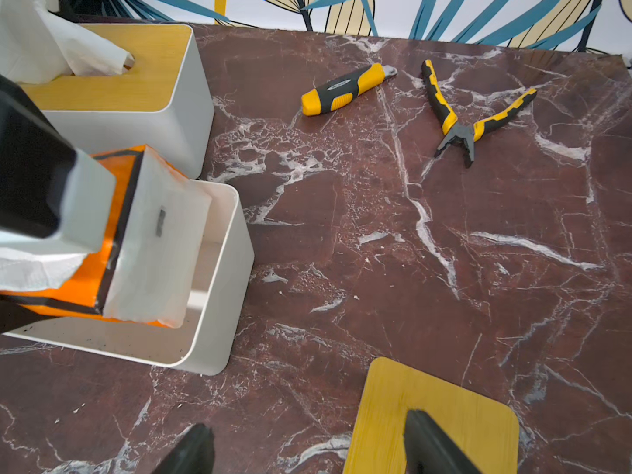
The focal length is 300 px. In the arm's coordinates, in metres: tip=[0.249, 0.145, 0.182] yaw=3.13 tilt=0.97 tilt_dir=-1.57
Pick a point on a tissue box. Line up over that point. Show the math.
Tissue box: at (150, 106)
Spot straight below the gripper: (312, 429)
Gap right in the picture ≈ -0.147 m
Gap up in the picture ≈ 0.239 m
Picture right, in the arm's axes = (cos(yaw), sin(yaw)) = (cos(3.13), sin(3.13)) = (-1.000, 0.012)
Picture up, in the arm's axes = (-sin(yaw), cos(yaw)) = (-0.012, -1.000)
Move = gap right * picture right + gap up * picture up = -0.147 * (-1.000, 0.012) + 0.239 * (-0.012, -1.000) = (0.144, -0.241) m
New position = tip + move = (0.249, 0.145) + (0.144, -0.241) = (0.393, -0.096) m
Length of the move = sqrt(0.144^2 + (-0.241)^2) = 0.281 m
Lined up before the move (within 0.02 m)? 0.281 >= 0.02, so no
